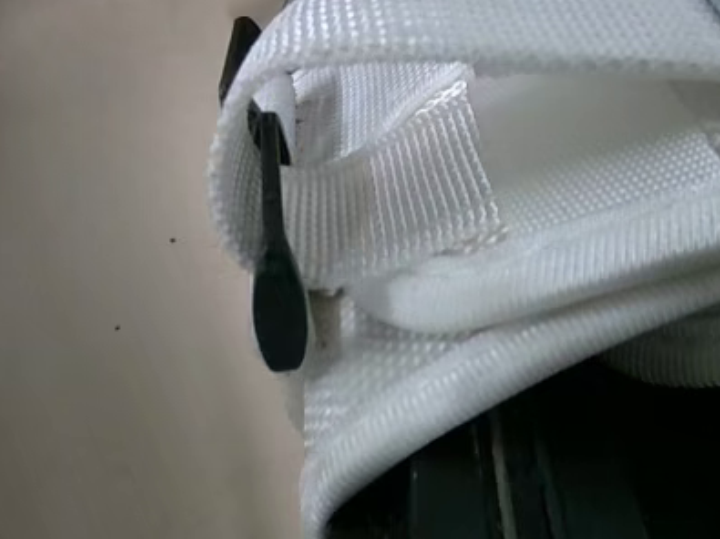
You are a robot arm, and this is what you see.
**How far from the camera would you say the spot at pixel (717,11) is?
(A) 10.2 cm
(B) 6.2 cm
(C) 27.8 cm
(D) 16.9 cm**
(B) 6.2 cm

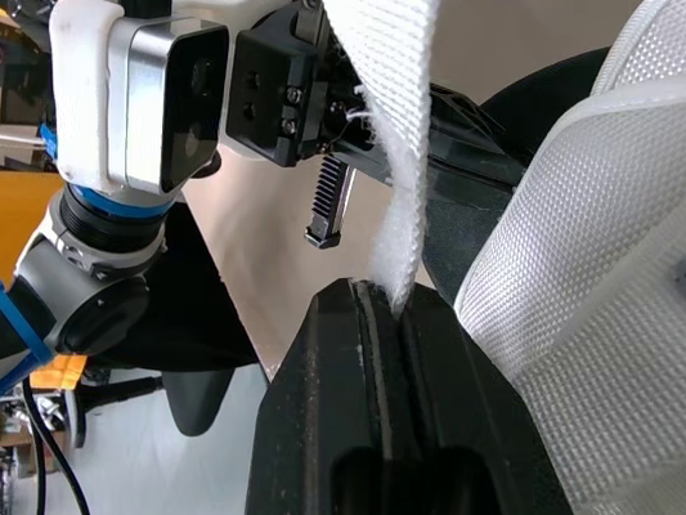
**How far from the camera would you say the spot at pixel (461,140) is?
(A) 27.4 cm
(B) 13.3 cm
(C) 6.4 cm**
(B) 13.3 cm

